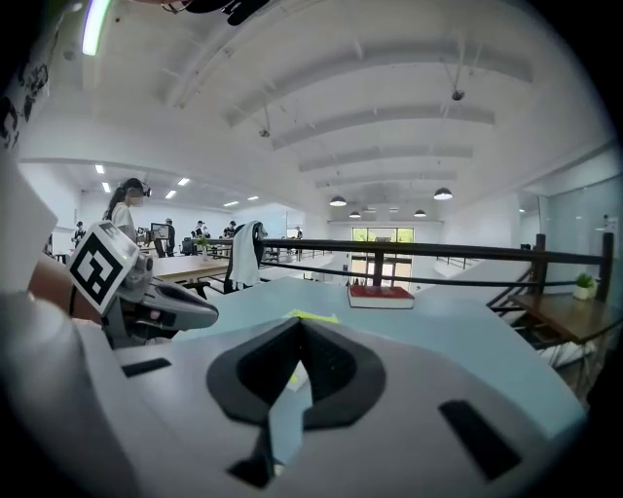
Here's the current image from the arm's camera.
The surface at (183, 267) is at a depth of 1.091 metres.
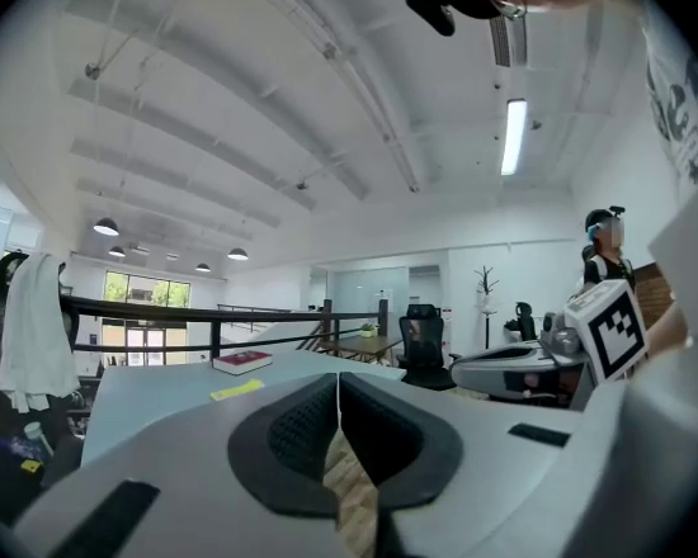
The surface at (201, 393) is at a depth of 0.483 metres.
